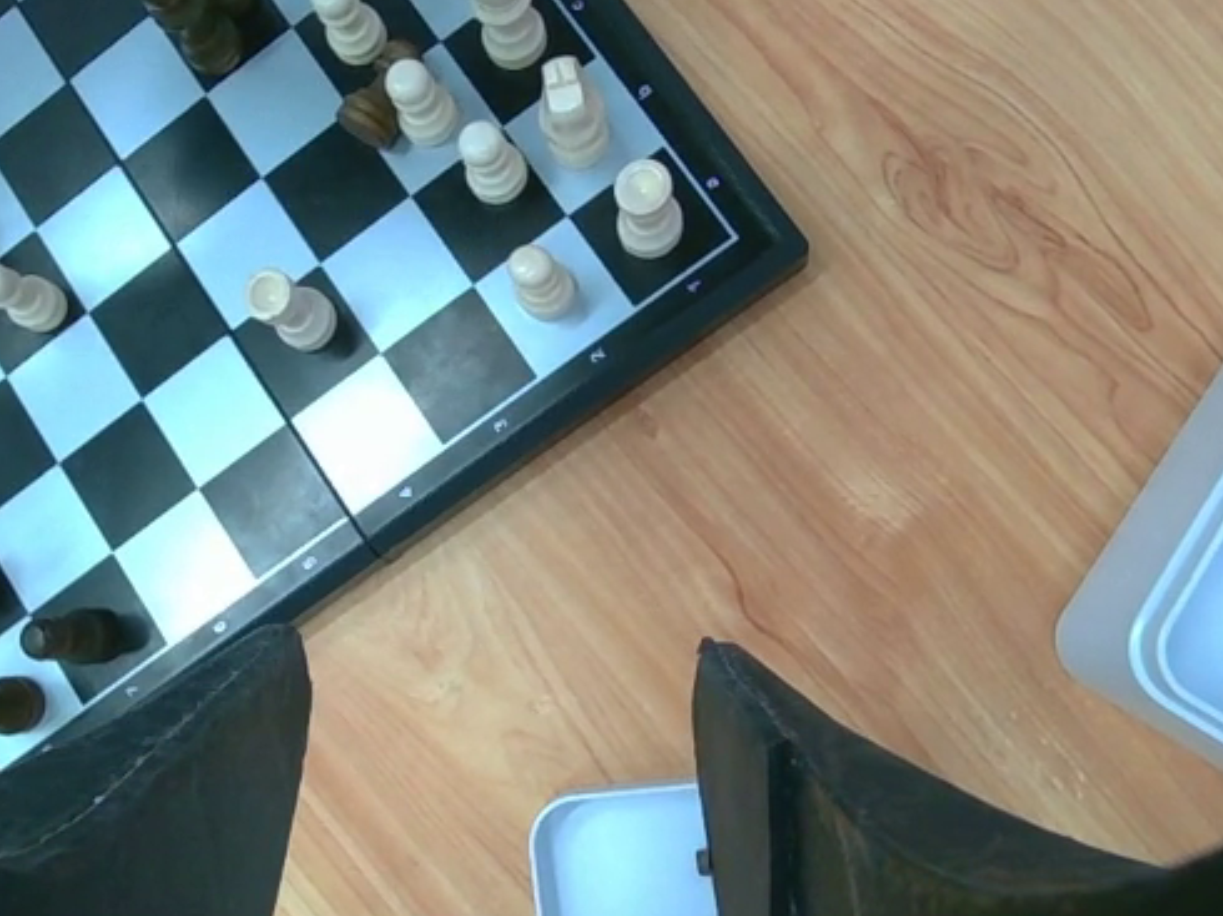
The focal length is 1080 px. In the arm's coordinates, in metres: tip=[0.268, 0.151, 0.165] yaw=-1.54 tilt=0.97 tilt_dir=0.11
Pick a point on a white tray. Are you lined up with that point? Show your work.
White tray: pixel (625, 902)
Where the gripper would land, going straight down: (592, 642)
Error right in the picture ≈ 0.008 m
Error up in the picture ≈ -0.071 m
Picture right, in the arm's axes = (cos(yaw), sin(yaw)) = (cos(-1.54), sin(-1.54)) = (0.031, -1.000)
Picture up, in the arm's axes = (-sin(yaw), cos(yaw)) = (1.000, 0.031)
Move = error right × picture right + error up × picture up = 0.008 × (0.031, -1.000) + (-0.071) × (1.000, 0.031) = (-0.071, -0.010) m
New position = tip + move = (0.268, 0.151) + (-0.071, -0.010) = (0.197, 0.141) m
Length of the move = √((-0.071)² + (-0.010)²) = 0.072 m
Lined up (within 0.02 m)? 0.072 ≥ 0.02, so no
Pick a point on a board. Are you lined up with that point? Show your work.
Board: pixel (170, 470)
Where the gripper would land, going straight down: (592, 642)
Error right in the picture ≈ -0.118 m
Error up in the picture ≈ 0.050 m
Picture right, in the arm's axes = (cos(yaw), sin(yaw)) = (cos(-1.54), sin(-1.54)) = (0.031, -1.000)
Picture up, in the arm's axes = (-sin(yaw), cos(yaw)) = (1.000, 0.031)
Move = error right × picture right + error up × picture up = -0.118 × (0.031, -1.000) + 0.050 × (1.000, 0.031) = (0.046, 0.120) m
New position = tip + move = (0.268, 0.151) + (0.046, 0.120) = (0.314, 0.271) m
Length of the move = √(0.046² + 0.120²) = 0.129 m
Lined up (within 0.02 m)? 0.129 ≥ 0.02, so no
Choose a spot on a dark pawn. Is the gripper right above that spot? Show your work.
Dark pawn: pixel (1, 710)
Where the gripper would land, going straight down: (592, 642)
Error right in the picture ≈ -0.162 m
Error up in the picture ≈ -0.017 m
Picture right, in the arm's axes = (cos(yaw), sin(yaw)) = (cos(-1.54), sin(-1.54)) = (0.031, -1.000)
Picture up, in the arm's axes = (-sin(yaw), cos(yaw)) = (1.000, 0.031)
Move = error right × picture right + error up × picture up = -0.162 × (0.031, -1.000) + (-0.017) × (1.000, 0.031) = (-0.022, 0.161) m
New position = tip + move = (0.268, 0.151) + (-0.022, 0.161) = (0.246, 0.312) m
Length of the move = √((-0.022)² + 0.161²) = 0.162 m
Lined up (within 0.02 m)? 0.162 ≥ 0.02, so no
